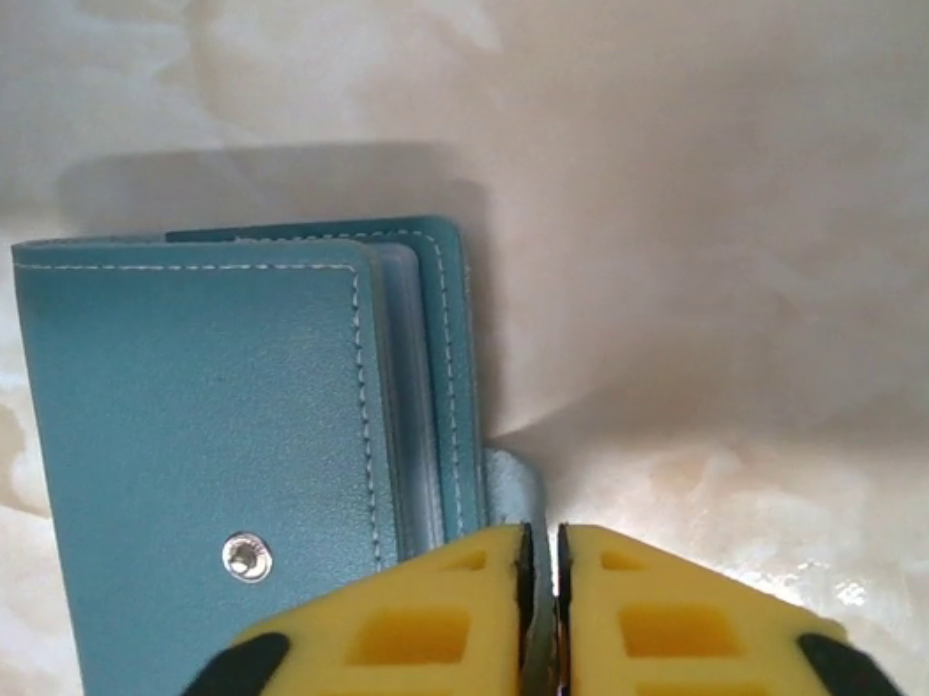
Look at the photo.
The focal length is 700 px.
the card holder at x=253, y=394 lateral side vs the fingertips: left
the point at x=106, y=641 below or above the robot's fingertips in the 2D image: below
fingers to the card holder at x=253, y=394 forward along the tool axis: 0.023 m
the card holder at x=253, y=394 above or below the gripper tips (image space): above
